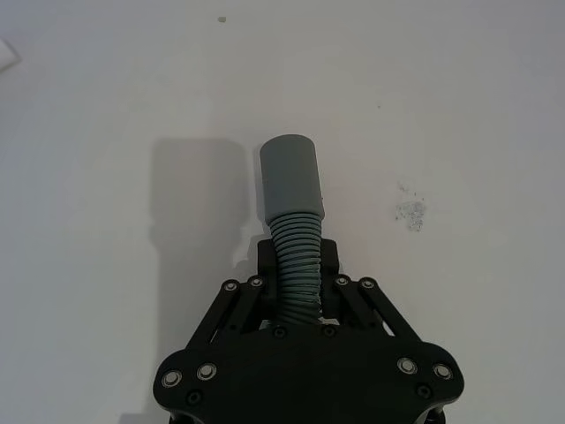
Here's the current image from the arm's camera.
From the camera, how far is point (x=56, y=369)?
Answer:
171 mm
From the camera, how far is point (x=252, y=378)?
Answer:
103 mm
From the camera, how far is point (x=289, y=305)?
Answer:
153 mm
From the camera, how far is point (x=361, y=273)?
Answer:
176 mm
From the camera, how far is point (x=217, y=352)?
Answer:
111 mm
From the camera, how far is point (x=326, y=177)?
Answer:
192 mm
